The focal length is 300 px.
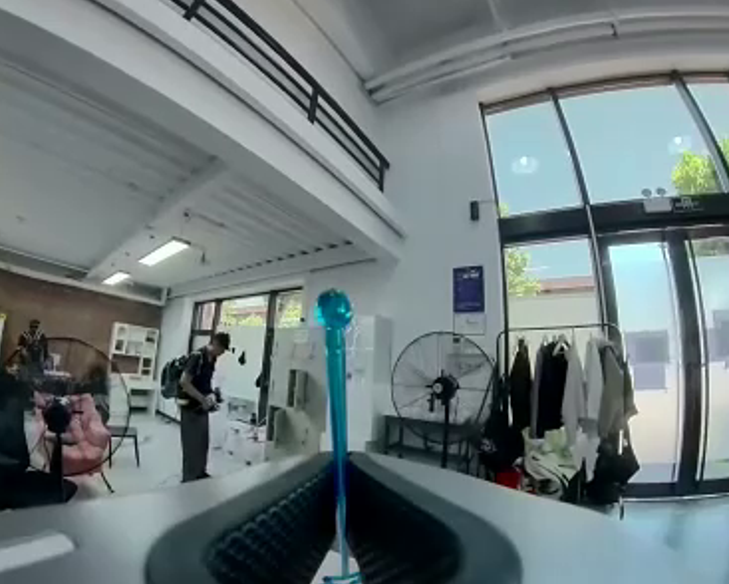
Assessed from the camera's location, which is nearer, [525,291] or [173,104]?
[173,104]

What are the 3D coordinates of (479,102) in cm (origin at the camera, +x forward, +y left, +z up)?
(324.3, -143.5, 235.3)

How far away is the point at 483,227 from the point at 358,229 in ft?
4.101

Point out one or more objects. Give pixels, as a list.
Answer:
- star stick (336, 422)

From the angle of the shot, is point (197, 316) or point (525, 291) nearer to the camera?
point (525, 291)

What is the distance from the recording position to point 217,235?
3.289 m

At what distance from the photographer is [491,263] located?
269.2cm

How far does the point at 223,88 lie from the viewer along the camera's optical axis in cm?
146.3

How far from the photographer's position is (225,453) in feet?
11.135

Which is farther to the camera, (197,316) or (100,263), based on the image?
(197,316)

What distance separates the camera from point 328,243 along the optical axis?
11.615 feet

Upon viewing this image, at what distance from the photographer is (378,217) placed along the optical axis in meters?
2.840

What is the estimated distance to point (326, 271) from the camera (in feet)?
12.197

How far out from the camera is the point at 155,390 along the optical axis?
4.988 m

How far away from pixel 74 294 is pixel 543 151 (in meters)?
7.528

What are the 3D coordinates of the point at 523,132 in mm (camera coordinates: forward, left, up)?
(3038, -1854, 1870)

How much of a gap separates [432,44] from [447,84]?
80.8 cm

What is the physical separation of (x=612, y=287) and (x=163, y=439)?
234.05 inches
